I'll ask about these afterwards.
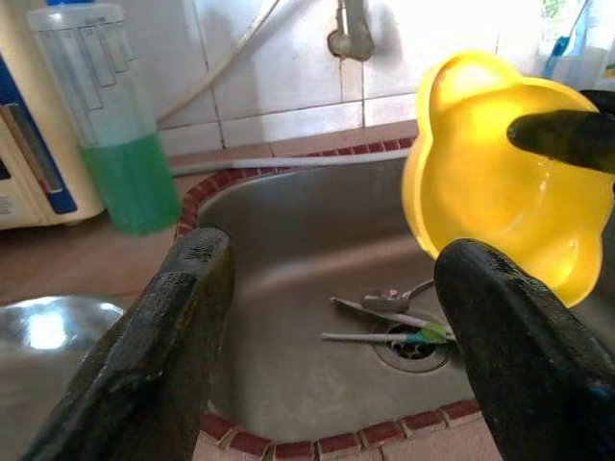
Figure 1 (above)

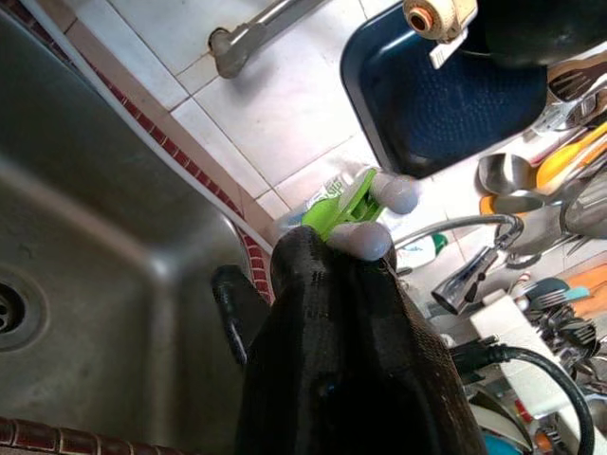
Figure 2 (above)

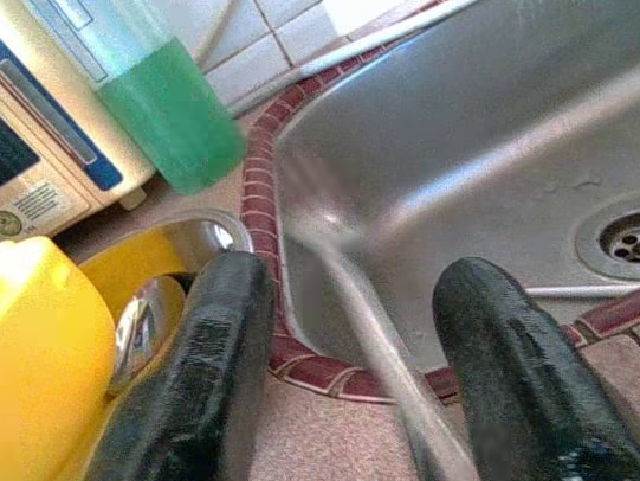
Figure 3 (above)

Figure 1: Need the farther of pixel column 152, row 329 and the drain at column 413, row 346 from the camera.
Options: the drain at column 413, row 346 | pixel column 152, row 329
the drain at column 413, row 346
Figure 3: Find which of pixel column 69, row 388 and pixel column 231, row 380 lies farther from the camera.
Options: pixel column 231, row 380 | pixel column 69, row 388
pixel column 69, row 388
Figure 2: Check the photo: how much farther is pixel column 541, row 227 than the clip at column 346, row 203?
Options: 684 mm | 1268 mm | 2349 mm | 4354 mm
684 mm
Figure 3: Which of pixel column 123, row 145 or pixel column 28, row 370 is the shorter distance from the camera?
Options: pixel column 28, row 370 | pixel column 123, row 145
pixel column 28, row 370
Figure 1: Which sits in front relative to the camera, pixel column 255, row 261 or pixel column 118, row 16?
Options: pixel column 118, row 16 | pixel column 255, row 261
pixel column 118, row 16
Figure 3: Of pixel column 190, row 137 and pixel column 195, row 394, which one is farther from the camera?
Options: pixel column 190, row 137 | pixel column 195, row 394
pixel column 190, row 137
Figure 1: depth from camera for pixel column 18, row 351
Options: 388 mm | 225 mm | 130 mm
225 mm
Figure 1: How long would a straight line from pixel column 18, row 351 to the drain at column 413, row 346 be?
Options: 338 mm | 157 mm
338 mm
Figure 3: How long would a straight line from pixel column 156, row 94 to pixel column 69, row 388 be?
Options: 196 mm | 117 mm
196 mm
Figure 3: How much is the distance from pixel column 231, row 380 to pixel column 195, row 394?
5 mm
